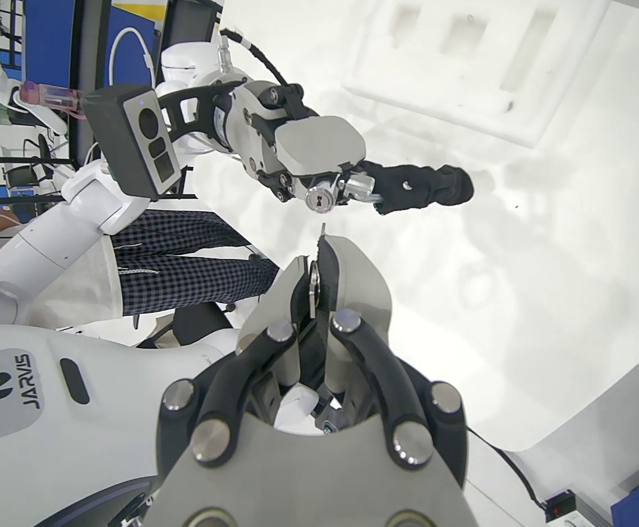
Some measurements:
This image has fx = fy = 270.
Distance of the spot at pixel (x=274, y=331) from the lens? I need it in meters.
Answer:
0.084 m.
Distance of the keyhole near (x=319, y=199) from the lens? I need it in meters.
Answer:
0.161 m.
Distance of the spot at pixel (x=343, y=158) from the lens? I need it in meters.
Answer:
0.165 m.
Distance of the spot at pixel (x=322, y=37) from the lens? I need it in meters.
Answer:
0.468 m.
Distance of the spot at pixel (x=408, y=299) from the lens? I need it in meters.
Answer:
0.480 m.
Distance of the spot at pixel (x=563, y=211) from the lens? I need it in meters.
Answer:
0.325 m.
